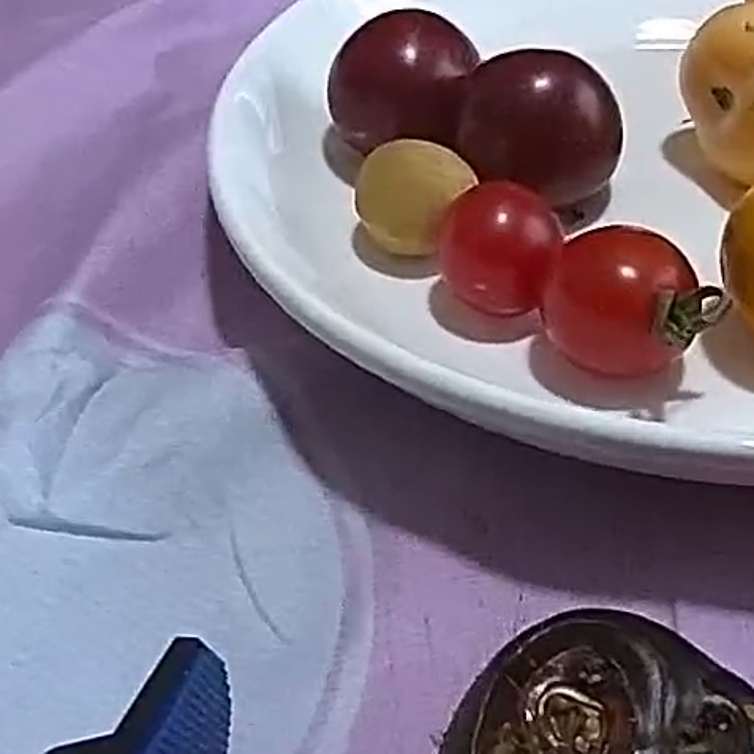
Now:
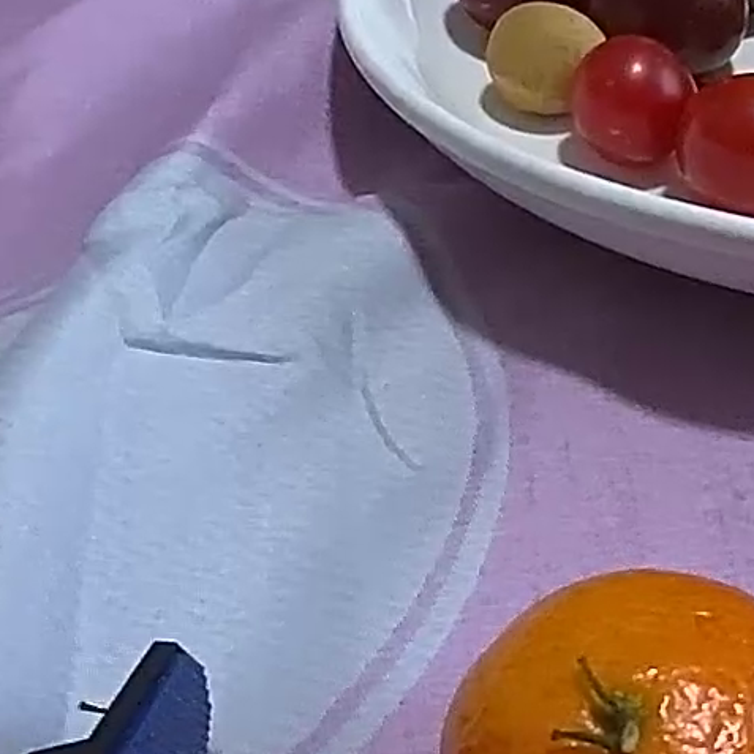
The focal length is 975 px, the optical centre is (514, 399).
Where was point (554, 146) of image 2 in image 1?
[422, 293]
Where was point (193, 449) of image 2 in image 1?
[77, 626]
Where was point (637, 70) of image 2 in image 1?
[503, 220]
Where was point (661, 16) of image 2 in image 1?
[531, 147]
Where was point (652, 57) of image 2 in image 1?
[517, 205]
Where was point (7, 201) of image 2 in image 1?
out of view
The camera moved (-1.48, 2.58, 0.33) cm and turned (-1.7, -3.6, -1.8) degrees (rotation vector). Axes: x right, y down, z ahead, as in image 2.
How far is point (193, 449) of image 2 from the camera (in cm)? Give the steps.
In image 1: (77, 626)
Lens distortion: too large to triangulate
Depth by eye ≈ 16.8 cm
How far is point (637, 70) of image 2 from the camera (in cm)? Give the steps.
In image 1: (503, 220)
Lens distortion: too large to triangulate
Depth by eye ≈ 19.0 cm
